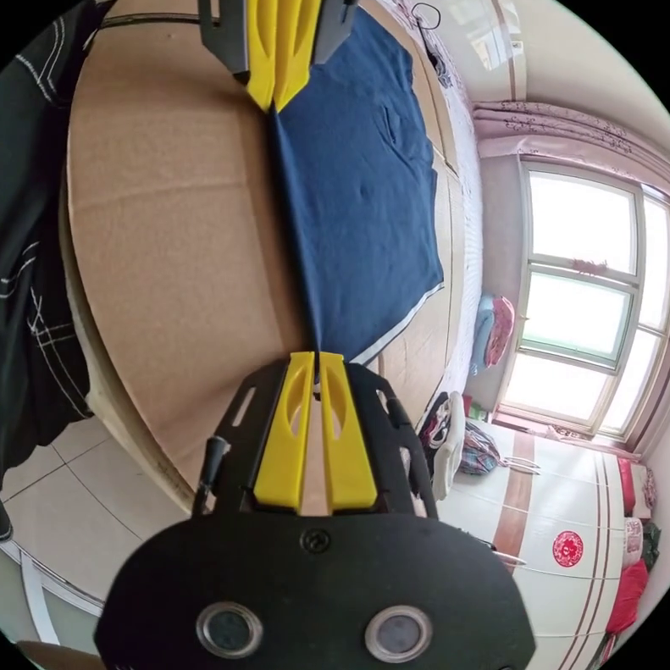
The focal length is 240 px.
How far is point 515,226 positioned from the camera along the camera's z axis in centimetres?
330.4

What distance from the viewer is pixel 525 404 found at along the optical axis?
4.184 m

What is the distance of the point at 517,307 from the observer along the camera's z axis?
371.9 cm

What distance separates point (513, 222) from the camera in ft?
10.822

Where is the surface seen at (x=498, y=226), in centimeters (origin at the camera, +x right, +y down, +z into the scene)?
(288.2, -195.3, 347.7)

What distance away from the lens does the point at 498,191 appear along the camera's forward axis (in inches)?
126.90

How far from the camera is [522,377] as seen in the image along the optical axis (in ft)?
13.487

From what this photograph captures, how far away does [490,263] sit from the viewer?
3775 millimetres

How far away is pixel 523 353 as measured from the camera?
3970 millimetres

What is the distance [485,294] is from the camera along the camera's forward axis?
383.5 cm

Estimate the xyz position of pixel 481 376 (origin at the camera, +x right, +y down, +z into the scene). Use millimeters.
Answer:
(3019, 781, 4366)
